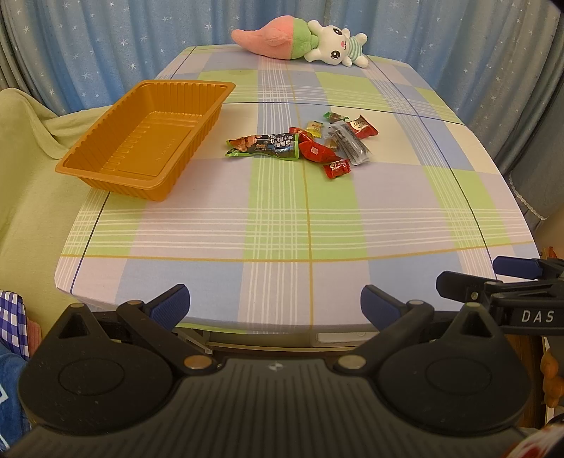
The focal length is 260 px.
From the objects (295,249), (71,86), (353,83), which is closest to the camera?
(295,249)

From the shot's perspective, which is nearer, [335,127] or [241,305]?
[241,305]

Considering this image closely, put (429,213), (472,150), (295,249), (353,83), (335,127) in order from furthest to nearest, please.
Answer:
(353,83), (472,150), (335,127), (429,213), (295,249)

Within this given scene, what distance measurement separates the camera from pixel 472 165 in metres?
0.426

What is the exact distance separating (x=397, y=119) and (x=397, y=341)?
54.9 centimetres

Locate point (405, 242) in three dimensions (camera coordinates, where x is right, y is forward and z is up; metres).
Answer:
(0.173, 0.319, -0.025)

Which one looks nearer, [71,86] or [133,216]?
[133,216]

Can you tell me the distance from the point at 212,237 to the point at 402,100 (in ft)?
1.825

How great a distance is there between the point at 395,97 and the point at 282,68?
0.297 metres

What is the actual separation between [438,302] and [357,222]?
0.152 m

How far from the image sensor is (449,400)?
3.9 centimetres

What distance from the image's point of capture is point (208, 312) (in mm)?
261

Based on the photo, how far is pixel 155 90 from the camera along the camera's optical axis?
17.21 inches

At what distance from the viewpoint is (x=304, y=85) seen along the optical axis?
544 mm

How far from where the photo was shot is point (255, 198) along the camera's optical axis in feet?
1.150

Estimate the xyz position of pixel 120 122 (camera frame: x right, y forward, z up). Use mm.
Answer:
(-284, 396, 186)

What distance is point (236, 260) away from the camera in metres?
0.298

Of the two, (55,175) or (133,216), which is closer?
(133,216)

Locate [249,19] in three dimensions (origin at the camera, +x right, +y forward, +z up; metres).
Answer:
(-0.089, 0.715, 0.716)

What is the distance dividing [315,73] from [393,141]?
302 millimetres

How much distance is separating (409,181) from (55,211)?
3.531 feet

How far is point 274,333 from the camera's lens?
0.858 ft

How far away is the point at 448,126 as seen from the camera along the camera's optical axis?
500mm
